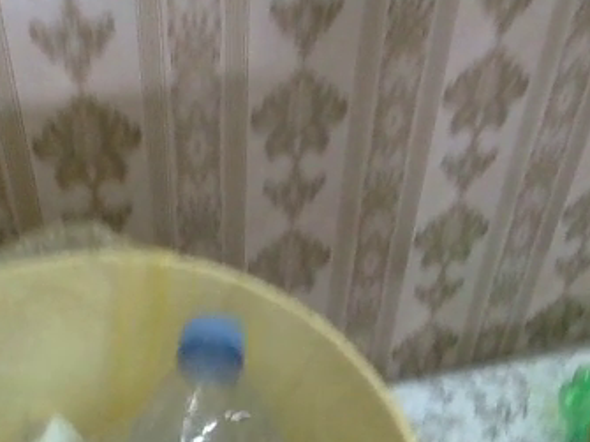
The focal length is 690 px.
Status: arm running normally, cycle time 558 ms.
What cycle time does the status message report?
The reported cycle time is 558 ms.
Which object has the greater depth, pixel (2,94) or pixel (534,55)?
I'd go with pixel (534,55).
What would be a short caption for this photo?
Bottle in a yellow container
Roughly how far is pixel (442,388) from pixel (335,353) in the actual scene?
Around 389 mm.
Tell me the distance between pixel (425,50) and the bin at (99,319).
Somewhere around 274 mm.
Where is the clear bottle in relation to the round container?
The clear bottle is inside the round container.
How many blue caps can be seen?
There is one blue cap.
